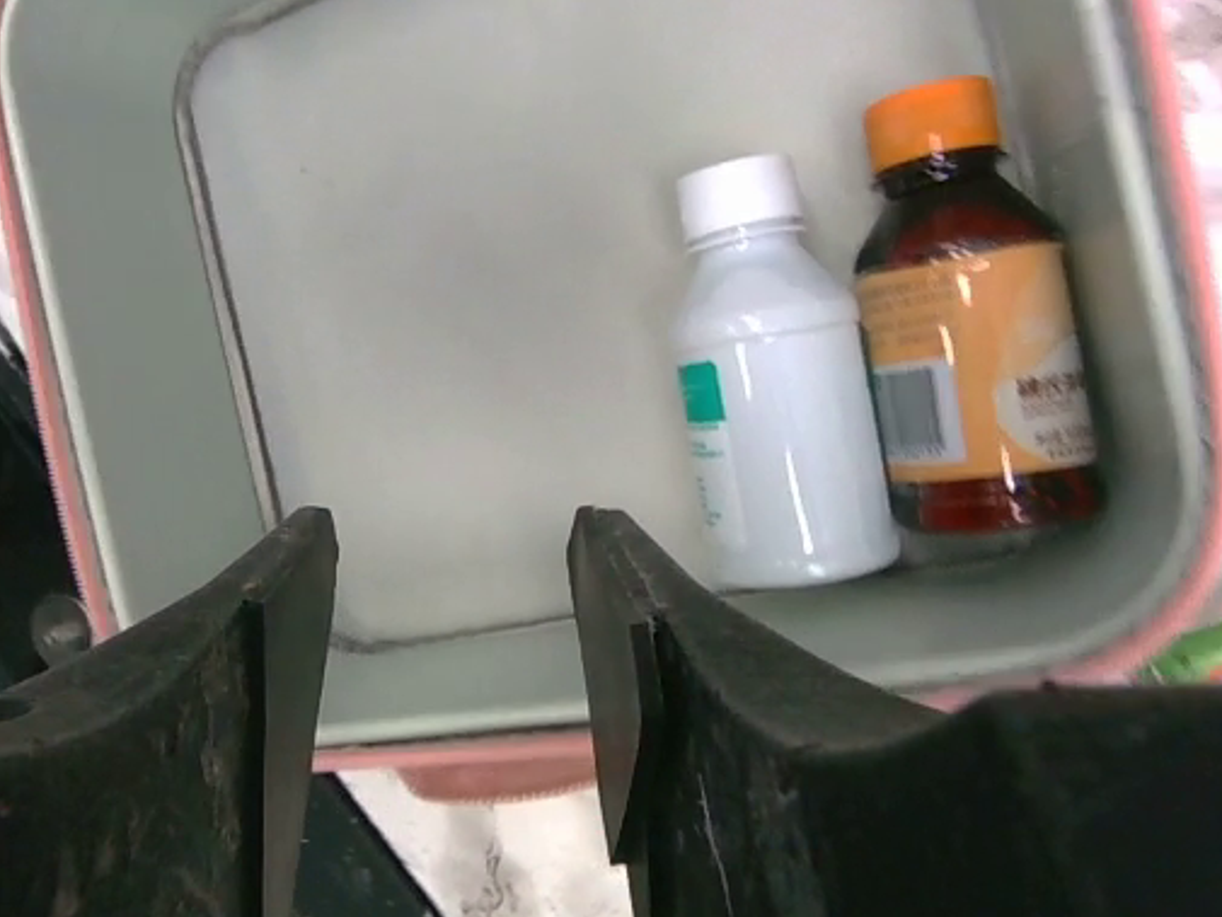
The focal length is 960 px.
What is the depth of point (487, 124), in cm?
28.5
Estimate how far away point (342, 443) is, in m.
0.308
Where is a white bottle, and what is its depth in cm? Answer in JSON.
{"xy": [765, 337], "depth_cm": 21.6}
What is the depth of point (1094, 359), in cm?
19.8
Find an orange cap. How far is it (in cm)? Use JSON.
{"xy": [925, 119], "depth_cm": 21.0}
